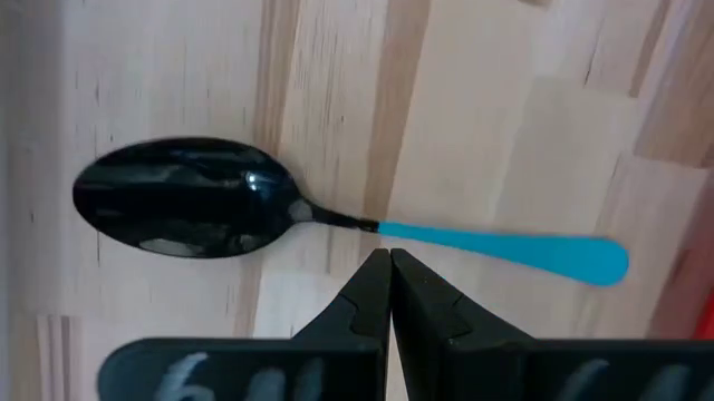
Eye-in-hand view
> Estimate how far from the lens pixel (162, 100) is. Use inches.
Close to 4.8 inches.
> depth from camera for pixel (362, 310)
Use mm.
67 millimeters or so.
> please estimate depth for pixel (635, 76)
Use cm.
About 14.1 centimeters from the camera.
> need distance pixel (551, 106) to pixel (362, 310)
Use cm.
They're about 11.9 centimeters apart.
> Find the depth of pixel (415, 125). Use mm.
Maybe 134 millimeters.
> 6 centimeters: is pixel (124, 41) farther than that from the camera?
yes
